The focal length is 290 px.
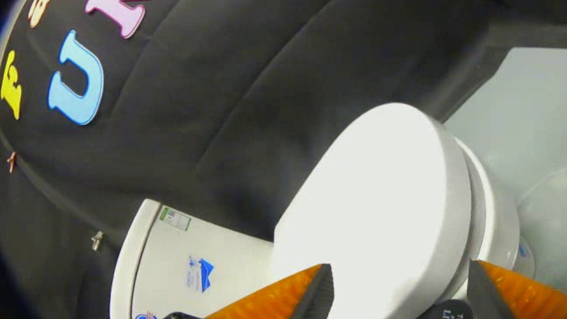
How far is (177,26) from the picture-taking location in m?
0.720

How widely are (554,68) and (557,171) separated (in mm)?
382

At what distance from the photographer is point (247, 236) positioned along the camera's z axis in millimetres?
617

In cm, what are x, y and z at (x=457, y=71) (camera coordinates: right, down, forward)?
(53.7, -33.5, 76.0)

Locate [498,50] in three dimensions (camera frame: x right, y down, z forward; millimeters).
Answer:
(671, -431, 686)

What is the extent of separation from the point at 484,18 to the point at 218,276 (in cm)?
107.7

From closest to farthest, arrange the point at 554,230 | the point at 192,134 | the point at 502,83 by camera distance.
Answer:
the point at 554,230, the point at 502,83, the point at 192,134

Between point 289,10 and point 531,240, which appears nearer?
point 531,240

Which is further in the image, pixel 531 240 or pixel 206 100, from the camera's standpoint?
pixel 206 100

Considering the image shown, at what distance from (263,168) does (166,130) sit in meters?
0.368

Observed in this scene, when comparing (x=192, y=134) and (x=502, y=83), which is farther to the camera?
(x=192, y=134)

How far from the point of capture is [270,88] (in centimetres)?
82.1

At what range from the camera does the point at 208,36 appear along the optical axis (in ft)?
2.412

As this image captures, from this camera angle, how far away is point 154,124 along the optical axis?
89.2 centimetres

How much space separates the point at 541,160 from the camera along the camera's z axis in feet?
1.445

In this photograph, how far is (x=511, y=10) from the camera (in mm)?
555

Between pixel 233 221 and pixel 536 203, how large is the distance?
102.5 cm

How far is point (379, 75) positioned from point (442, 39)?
24.2 centimetres

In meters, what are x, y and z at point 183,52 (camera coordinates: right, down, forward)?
(-0.323, -0.337, 0.762)

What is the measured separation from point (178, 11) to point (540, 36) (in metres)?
1.095

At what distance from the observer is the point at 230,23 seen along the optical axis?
0.713 m

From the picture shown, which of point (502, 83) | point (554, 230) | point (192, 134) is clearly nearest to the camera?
point (554, 230)

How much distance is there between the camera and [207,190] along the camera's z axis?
103.6 cm
